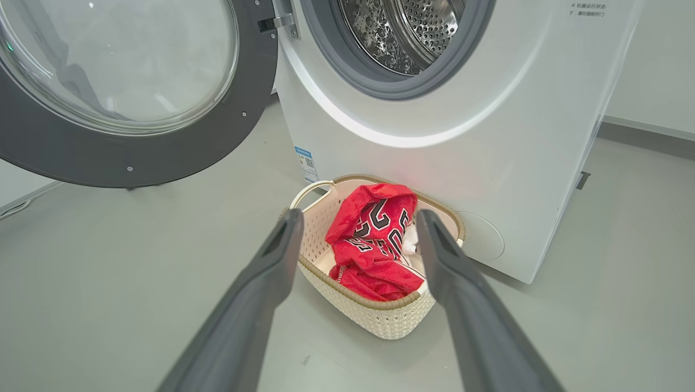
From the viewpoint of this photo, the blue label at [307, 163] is 69 cm away.
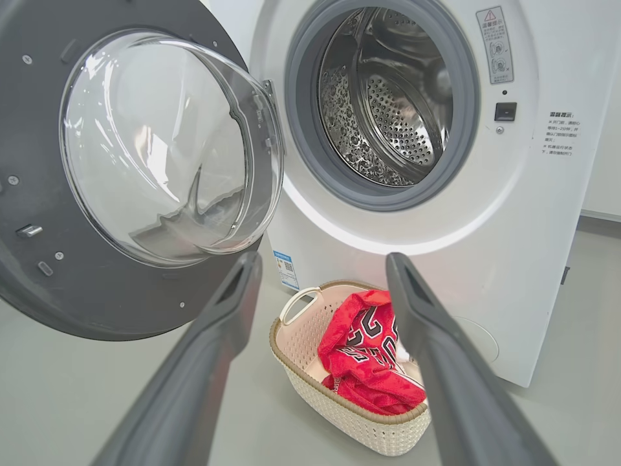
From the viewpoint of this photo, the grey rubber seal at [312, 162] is 59 cm away.
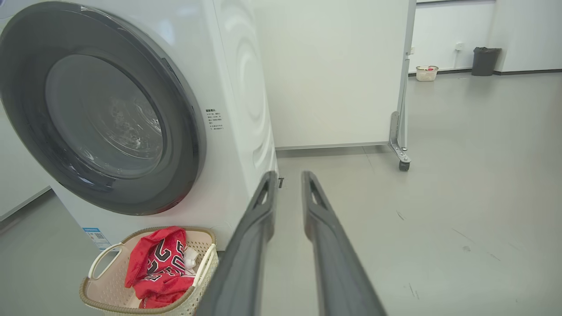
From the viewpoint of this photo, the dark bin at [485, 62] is 245 cm away.
